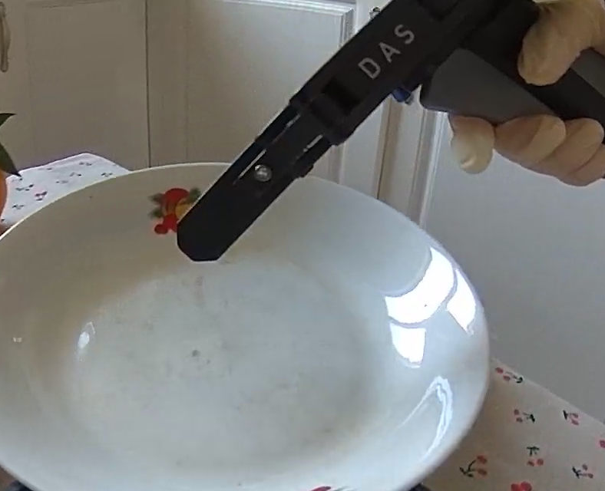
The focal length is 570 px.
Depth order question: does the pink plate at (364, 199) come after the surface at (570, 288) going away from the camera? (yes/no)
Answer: Pink plate not found.
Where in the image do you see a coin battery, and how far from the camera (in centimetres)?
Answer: Not in view.
